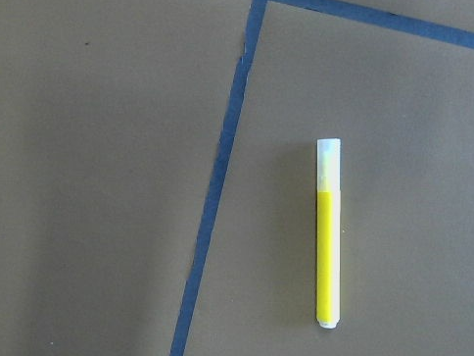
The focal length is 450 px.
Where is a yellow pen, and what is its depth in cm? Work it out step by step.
Position in the image: (328, 235)
Endpoints: (328, 139), (328, 328)
Span in the image = 328 - 139 = 189 px
Real span ≈ 13.3 cm
Distance = focal length · real span / span in the image = 450 · 13.3 / 189 = 31.7 cm
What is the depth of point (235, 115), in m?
0.317
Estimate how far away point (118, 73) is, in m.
0.316
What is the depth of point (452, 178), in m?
0.317
